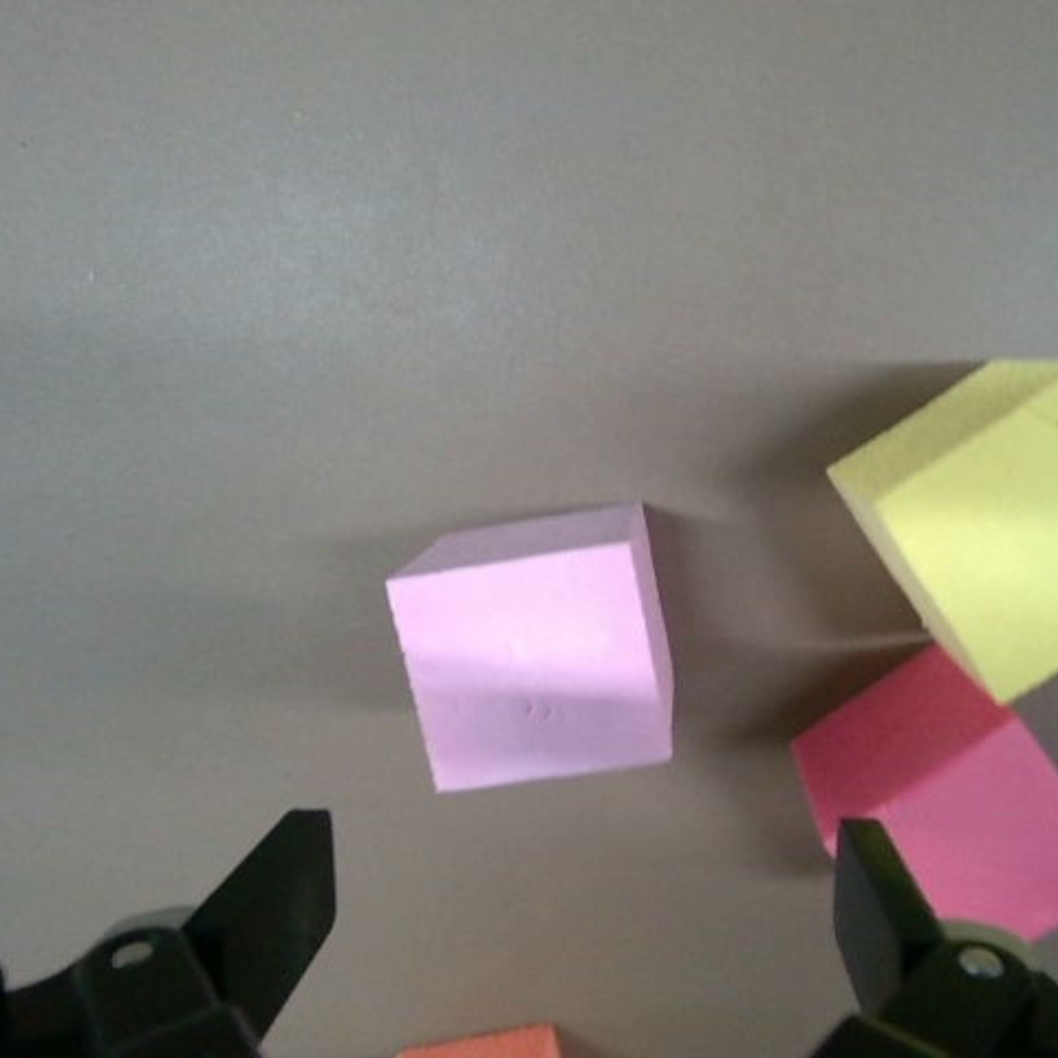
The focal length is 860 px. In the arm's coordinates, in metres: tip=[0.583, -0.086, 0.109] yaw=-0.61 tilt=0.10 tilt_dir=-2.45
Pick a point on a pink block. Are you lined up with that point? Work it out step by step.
Pink block: at (534, 646)
Going straight down, the gripper lands at: (605, 737)
Error right in the picture ≈ -0.017 m
Error up in the picture ≈ 0.025 m
Picture right, in the arm's axes = (cos(yaw), sin(yaw)) = (cos(-0.61), sin(-0.61)) = (0.820, -0.573)
Picture up, in the arm's axes = (-sin(yaw), cos(yaw)) = (0.573, 0.820)
Move = error right × picture right + error up × picture up = -0.017 × (0.820, -0.573) + 0.025 × (0.573, 0.820) = (0.000, 0.030) m
Goal = tip + move = (0.583, -0.086) + (0.000, 0.030) = (0.583, -0.056) m
Distance to move = √(0.000² + 0.030²) = 0.030 m
Lined up (within 0.02 m)? 0.030 ≥ 0.02, so no
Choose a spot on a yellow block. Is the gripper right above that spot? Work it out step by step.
Yellow block: at (1019, 525)
Going straight down, the gripper lands at: (605, 737)
Error right in the picture ≈ 0.102 m
Error up in the picture ≈ 0.054 m
Picture right, in the arm's axes = (cos(yaw), sin(yaw)) = (cos(-0.61), sin(-0.61)) = (0.820, -0.573)
Picture up, in the arm's axes = (-sin(yaw), cos(yaw)) = (0.573, 0.820)
Move = error right × picture right + error up × picture up = 0.102 × (0.820, -0.573) + 0.054 × (0.573, 0.820) = (0.115, -0.014) m
Goal = tip + move = (0.583, -0.086) + (0.115, -0.014) = (0.698, -0.100) m
Distance to move = √(0.115² + (-0.014)²) = 0.116 m
Lined up (within 0.02 m)? 0.116 ≥ 0.02, so no
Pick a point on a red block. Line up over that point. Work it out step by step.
Red block: at (962, 799)
Going straight down, the gripper lands at: (605, 737)
Error right in the picture ≈ 0.094 m
Error up in the picture ≈ -0.019 m
Picture right, in the arm's axes = (cos(yaw), sin(yaw)) = (cos(-0.61), sin(-0.61)) = (0.820, -0.573)
Picture up, in the arm's axes = (-sin(yaw), cos(yaw)) = (0.573, 0.820)
Move = error right × picture right + error up × picture up = 0.094 × (0.820, -0.573) + (-0.019) × (0.573, 0.820) = (0.066, -0.069) m
Goal = tip + move = (0.583, -0.086) + (0.066, -0.069) = (0.649, -0.155) m
Distance to move = √(0.066² + (-0.069)²) = 0.095 m
Lined up before the move (within 0.02 m)? 0.095 ≥ 0.02, so no
